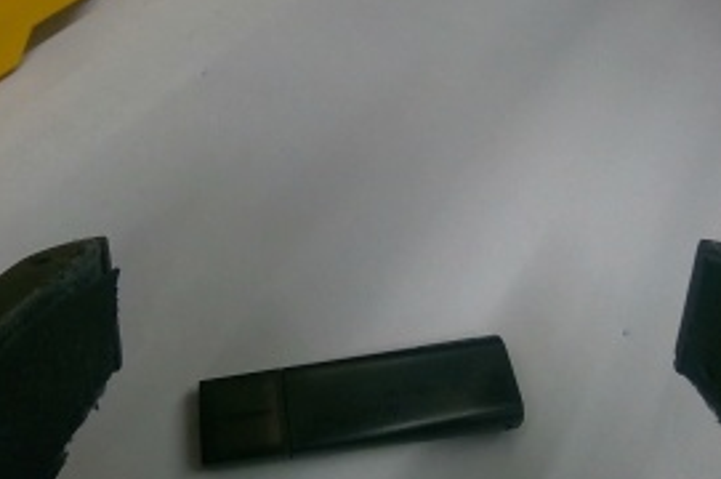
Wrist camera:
From the image, estimate how long the small black USB stick really is. Report lengths in cm.
6.1 centimetres.
How much jaw opening does the small black USB stick require (cm)?
1.6 centimetres.
Give the depth of the small black USB stick relative to the camera. Report lengths in cm.
11.0 centimetres.
